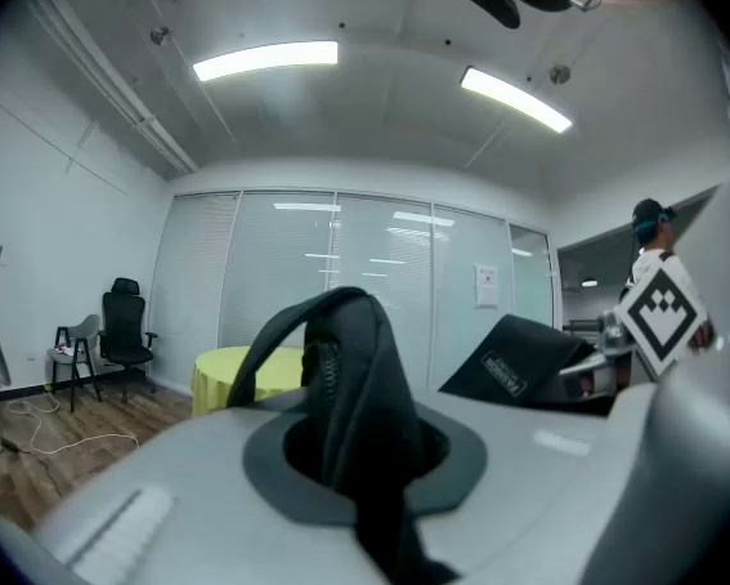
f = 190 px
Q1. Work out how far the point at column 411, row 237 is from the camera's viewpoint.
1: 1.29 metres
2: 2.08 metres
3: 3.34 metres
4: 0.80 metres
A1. 2

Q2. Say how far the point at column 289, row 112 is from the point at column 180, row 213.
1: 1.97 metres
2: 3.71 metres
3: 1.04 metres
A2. 1

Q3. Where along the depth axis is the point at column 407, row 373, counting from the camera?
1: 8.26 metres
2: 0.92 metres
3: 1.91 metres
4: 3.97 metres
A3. 3

